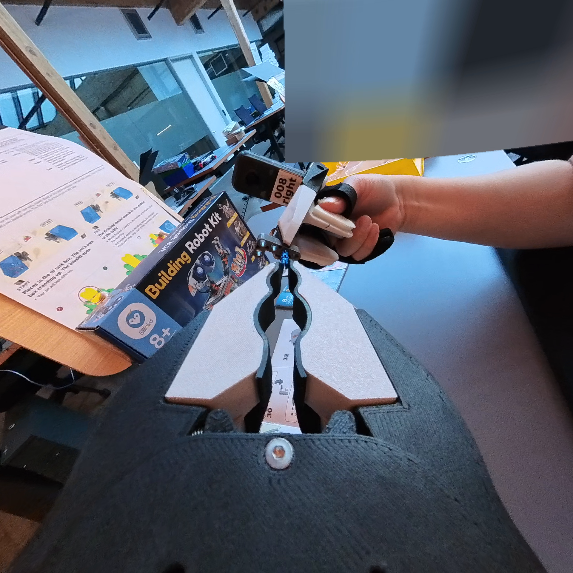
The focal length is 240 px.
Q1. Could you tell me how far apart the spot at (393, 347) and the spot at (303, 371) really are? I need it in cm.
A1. 3.1 centimeters

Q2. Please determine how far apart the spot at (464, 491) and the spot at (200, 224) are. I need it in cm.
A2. 42.5 centimeters

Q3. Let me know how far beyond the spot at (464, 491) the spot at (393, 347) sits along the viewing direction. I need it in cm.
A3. 3.2 centimeters

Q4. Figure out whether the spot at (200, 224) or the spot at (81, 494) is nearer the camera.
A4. the spot at (81, 494)

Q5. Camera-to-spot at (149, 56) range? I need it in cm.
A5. 462.3 centimeters

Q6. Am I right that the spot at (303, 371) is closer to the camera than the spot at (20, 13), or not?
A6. yes

